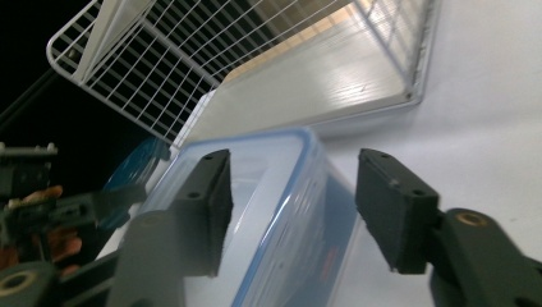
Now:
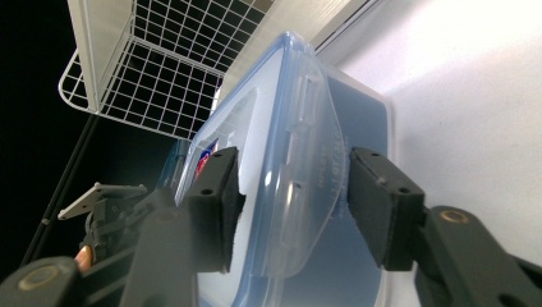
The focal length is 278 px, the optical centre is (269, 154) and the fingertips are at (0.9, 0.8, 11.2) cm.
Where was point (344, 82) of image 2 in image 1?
[337, 180]
